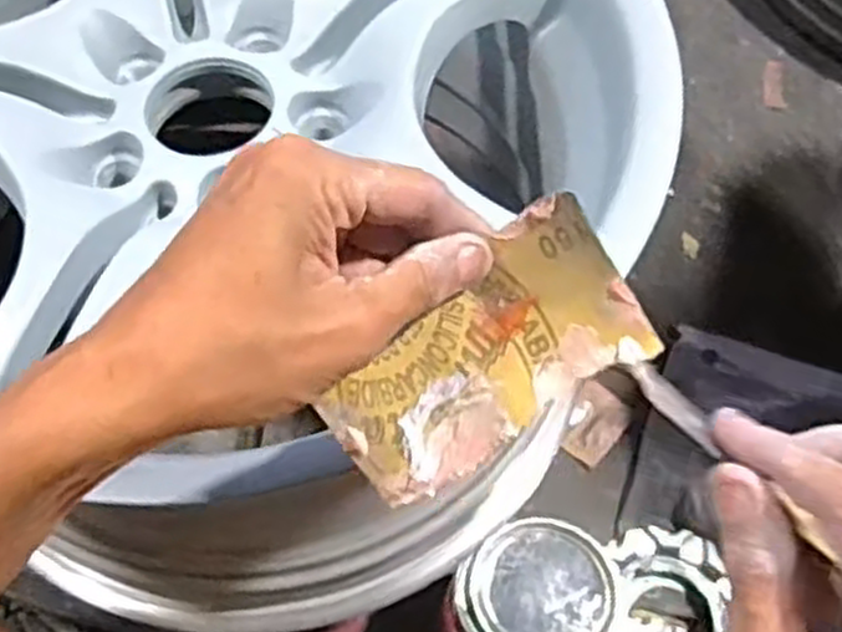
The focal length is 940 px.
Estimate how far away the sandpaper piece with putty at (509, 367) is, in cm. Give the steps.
Endpoints: (337, 440), (614, 264)
True size ≈ 11.3 cm
Size in pixels = √((614 − 337)² + (440 − 264)²) = 328 px
Depth = focal length × true size ÷ size in pixels = 940 × 11.3 ÷ 328 = 32.4 cm
